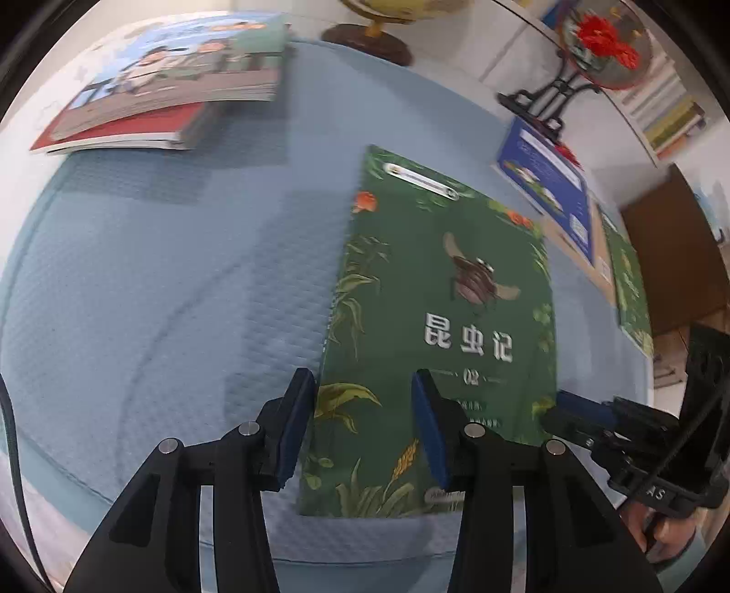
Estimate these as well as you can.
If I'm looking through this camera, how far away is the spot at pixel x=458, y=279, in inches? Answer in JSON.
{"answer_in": 6}
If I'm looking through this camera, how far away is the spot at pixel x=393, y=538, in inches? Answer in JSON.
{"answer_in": 4}
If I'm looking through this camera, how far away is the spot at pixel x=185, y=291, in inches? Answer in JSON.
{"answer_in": 5}
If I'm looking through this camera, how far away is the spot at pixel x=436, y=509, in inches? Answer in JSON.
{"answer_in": 5}
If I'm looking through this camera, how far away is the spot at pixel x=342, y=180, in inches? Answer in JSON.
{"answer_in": 6}
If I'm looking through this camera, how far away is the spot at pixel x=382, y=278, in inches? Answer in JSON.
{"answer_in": 6}
